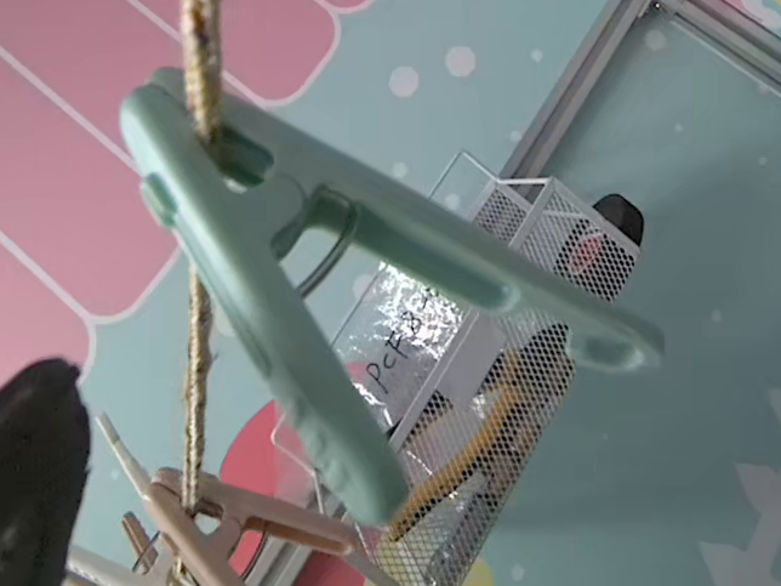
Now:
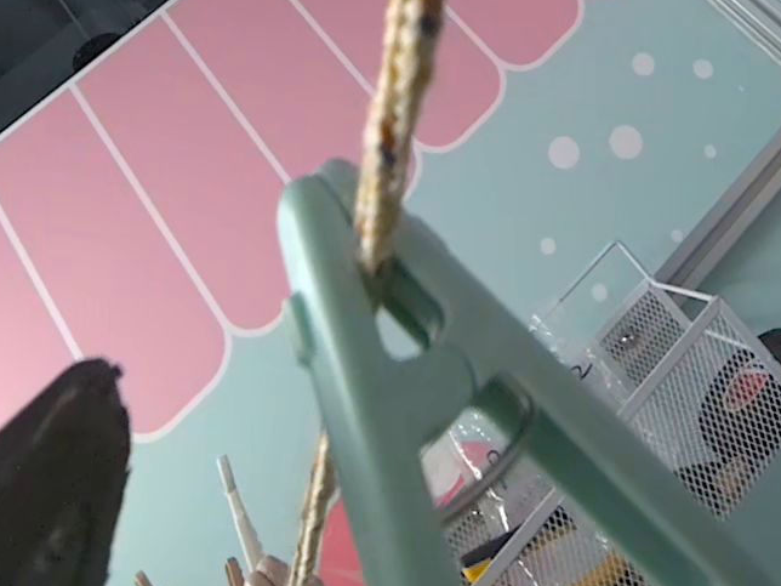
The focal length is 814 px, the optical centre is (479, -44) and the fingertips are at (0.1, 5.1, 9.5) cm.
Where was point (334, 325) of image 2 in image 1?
[183, 184]
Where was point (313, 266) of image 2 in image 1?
[158, 146]
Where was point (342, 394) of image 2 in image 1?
[200, 234]
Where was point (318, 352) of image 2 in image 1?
[173, 206]
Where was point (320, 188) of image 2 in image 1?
[154, 92]
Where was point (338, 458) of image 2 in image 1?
[206, 290]
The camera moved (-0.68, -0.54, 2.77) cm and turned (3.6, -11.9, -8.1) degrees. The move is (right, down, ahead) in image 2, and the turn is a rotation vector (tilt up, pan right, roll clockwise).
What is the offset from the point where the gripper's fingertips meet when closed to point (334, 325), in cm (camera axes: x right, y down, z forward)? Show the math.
Same point in image 1: (183, 184)
Lens distortion: small
With the camera's turn undone = (183, 184) rotated by (-3.6, 11.9, 8.1) degrees = (328, 195)
Parallax in y = 195 - 325 = -130 px
Pixels from centre = 195 - (-44) = 239 px
Depth = (focal length * move down - pixels from centre * move ahead) / parallax = (814 * (-0.54) - 239 * 2.77) / (-130) = (-439.56 - 662.03) / (-130) = -1101.59 / (-130) = 8.5 cm
Right of the camera ≈ -1.5 cm
Down from the camera ≈ 3.6 cm
From the fingertips = (right, down, depth) - fingertips = (-1.5, 3.6, 8.5) - (0.1, 5.1, 9.5) = (-1.6, -1.5, -1.0) cm
Between the fingers? maybe
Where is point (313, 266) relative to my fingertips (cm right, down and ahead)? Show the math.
Same point in image 1: (158, 146)
Lens distortion: small
With the camera's turn undone = (158, 146) rotated by (-3.6, 11.9, 8.1) degrees = (312, 154)
Parallax in y = 154 - 266 = -112 px
Pixels from centre = 154 - (-44) = 198 px
Depth = (focal length * move down - pixels from centre * move ahead) / parallax = (814 * (-0.54) - 198 * 2.77) / (-112) = (-439.56 - 548.46) / (-112) = -988.02 / (-112) = 8.8 cm
Right of the camera ≈ -1.8 cm
Down from the camera ≈ 3.1 cm
From the fingertips = (right, down, depth) - fingertips = (-1.8, 3.1, 8.8) - (0.1, 5.1, 9.5) = (-1.9, -2.0, -0.7) cm
Between the fingers? no
